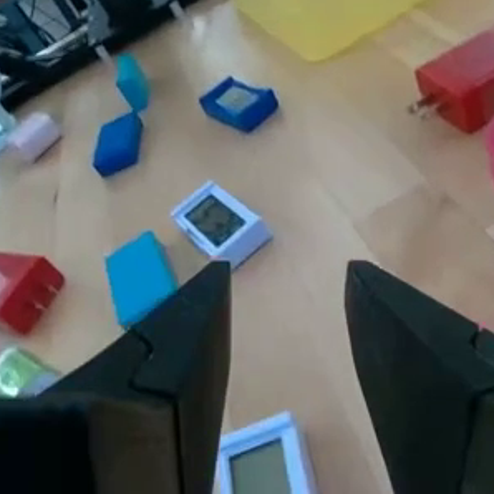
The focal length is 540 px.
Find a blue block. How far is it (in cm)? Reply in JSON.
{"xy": [141, 279], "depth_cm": 30.2}
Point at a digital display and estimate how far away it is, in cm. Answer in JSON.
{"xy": [211, 214], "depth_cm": 31.9}
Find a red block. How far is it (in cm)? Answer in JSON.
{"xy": [5, 297], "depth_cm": 33.0}
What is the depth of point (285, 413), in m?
0.208
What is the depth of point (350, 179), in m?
0.312
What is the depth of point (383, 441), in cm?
8.7
